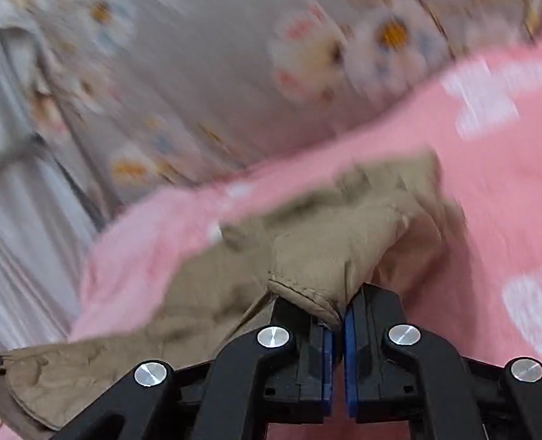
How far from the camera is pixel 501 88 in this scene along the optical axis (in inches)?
22.81

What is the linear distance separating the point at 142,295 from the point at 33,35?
711mm

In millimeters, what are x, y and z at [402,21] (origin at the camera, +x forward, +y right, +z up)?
(686, 257, 399)

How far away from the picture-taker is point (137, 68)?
837mm

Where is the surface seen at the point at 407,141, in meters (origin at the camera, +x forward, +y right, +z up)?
(0.641, 0.235, 0.134)

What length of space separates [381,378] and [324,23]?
2.454ft

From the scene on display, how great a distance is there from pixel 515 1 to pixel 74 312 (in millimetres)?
1253

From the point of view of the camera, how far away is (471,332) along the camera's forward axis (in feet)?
0.93

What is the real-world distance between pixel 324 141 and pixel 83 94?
645 mm

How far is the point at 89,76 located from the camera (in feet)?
2.90

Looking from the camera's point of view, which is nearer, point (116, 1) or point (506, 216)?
point (506, 216)

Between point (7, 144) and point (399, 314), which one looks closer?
point (399, 314)

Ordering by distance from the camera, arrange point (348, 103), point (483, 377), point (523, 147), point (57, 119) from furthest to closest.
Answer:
point (57, 119) → point (348, 103) → point (523, 147) → point (483, 377)

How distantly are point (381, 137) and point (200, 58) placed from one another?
42.0 cm

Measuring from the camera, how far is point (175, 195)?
3.414 ft

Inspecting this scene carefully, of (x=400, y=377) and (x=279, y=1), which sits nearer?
(x=400, y=377)

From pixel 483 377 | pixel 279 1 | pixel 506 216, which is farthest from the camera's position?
pixel 279 1

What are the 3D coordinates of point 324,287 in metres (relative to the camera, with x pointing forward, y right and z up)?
(0.096, 0.013, -0.017)

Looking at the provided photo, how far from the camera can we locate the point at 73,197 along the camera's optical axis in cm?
99.5

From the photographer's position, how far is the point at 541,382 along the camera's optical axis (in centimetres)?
5.9

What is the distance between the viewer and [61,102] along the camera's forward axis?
0.92 meters

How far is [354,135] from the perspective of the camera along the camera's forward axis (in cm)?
83.4

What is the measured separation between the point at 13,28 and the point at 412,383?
3.694 feet
